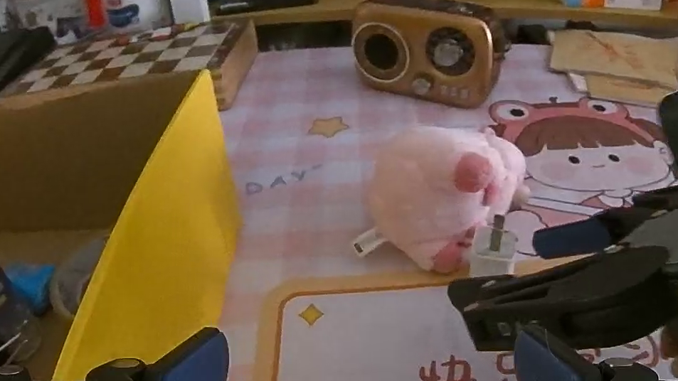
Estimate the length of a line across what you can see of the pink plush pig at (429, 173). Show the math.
Actual size ~ 7.4 cm
Edges: (392, 138), (485, 225)
Apparent size = sqrt((485 - 392)**2 + (225 - 138)**2) = 127 px
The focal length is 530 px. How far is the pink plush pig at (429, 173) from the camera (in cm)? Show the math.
Depth = focal length * actual size / apparent size = 530 * 7.4 / 127 = 30.9 cm
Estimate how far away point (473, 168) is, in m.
0.28
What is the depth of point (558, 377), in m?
0.11
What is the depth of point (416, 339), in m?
0.29
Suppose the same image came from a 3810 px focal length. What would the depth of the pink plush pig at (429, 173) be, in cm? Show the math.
Depth = focal length * actual size / apparent size = 3810 * 7.4 / 127 = 222.0 cm
